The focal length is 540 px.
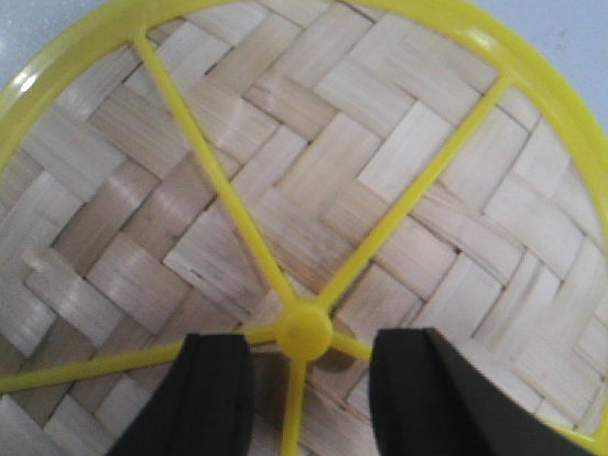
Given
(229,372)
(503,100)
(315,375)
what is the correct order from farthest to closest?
1. (503,100)
2. (315,375)
3. (229,372)

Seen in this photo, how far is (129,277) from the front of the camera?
0.145 m

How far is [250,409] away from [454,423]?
0.037 m

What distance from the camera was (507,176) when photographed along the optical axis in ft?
0.521

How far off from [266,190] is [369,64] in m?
0.050

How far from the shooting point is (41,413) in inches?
5.80

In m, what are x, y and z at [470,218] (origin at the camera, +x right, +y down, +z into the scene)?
(0.047, -0.003, 0.153)

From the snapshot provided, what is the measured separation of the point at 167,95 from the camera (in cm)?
15.3

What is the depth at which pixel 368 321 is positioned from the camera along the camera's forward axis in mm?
143

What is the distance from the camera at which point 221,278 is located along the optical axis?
142 millimetres

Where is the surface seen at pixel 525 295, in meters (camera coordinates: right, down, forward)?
(0.063, 0.019, 0.155)

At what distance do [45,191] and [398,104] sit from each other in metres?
0.102

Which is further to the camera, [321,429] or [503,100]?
[503,100]

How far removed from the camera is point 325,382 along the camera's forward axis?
141 mm

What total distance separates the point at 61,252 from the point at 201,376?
0.240ft

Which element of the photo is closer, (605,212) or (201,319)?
(201,319)

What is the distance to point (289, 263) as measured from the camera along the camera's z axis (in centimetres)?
14.1

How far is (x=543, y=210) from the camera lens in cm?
16.1

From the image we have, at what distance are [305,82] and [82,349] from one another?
0.314ft

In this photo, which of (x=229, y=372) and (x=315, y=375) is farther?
(x=315, y=375)

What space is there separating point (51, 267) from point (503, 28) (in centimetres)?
15.1

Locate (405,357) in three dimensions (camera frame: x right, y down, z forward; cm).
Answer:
(1.9, 2.5, 10.4)

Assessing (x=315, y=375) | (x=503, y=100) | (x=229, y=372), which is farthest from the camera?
(x=503, y=100)
